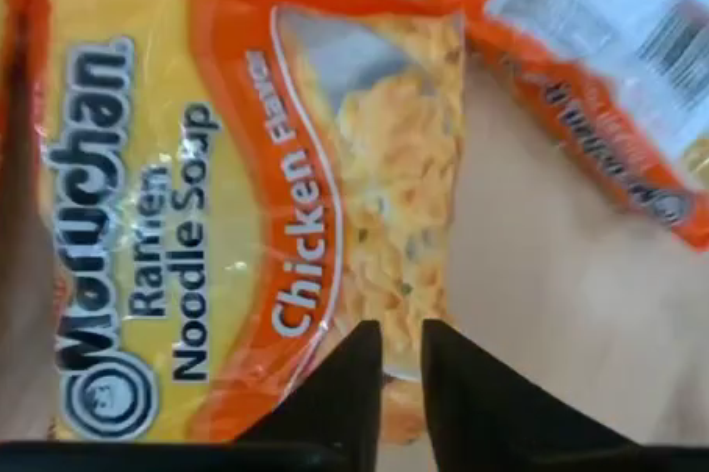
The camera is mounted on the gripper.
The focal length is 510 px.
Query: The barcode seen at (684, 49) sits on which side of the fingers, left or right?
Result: right
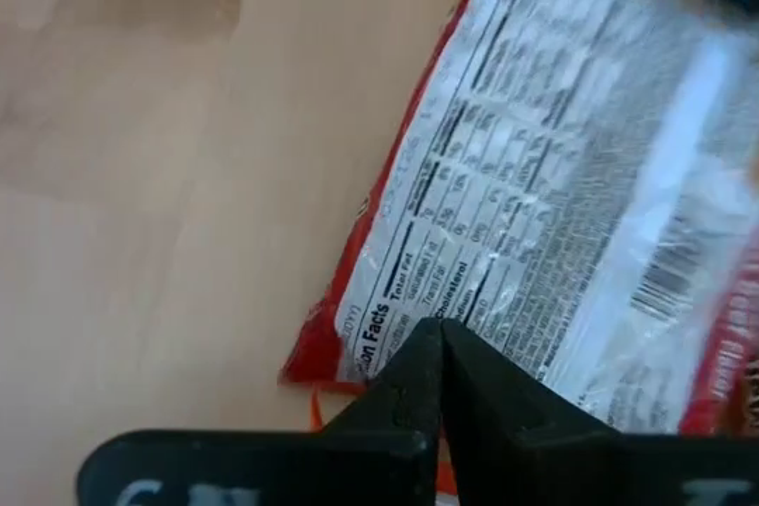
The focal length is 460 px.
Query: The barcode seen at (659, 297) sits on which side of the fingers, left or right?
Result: right
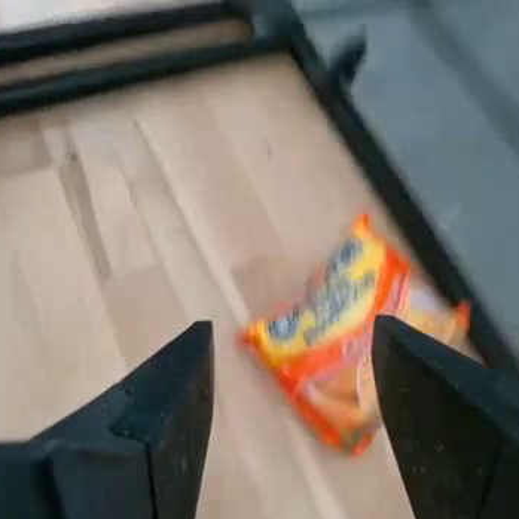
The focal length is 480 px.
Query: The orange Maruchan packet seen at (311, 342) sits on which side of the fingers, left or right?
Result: right
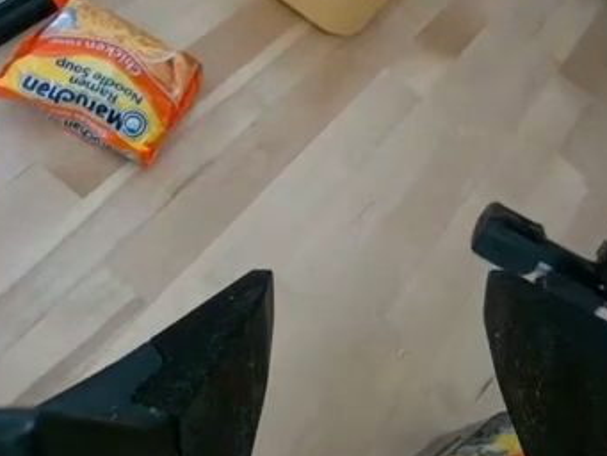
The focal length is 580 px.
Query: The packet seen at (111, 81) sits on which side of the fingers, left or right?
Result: left
